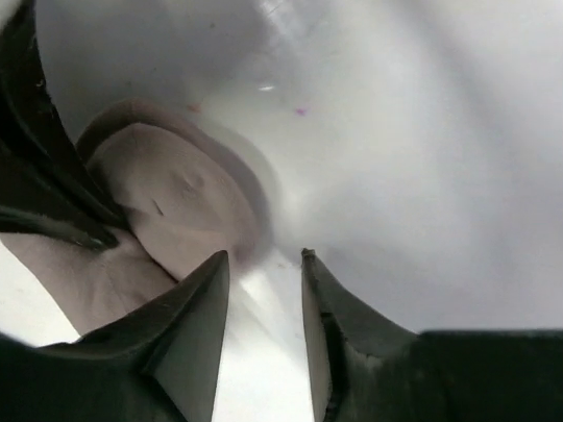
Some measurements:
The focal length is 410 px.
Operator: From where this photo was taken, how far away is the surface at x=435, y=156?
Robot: approx. 13.0 cm
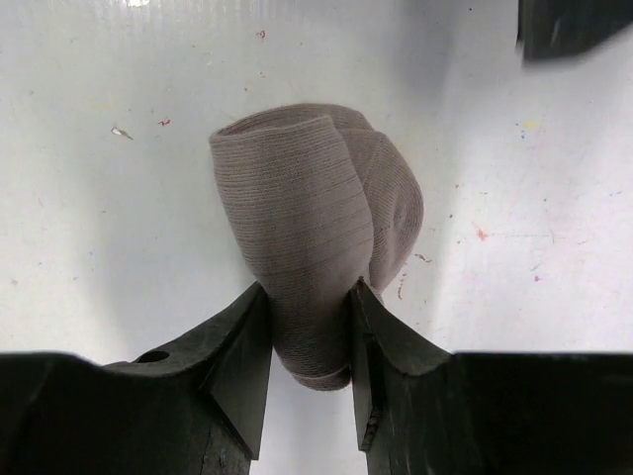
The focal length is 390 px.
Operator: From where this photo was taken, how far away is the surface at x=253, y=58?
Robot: approx. 12.5 cm
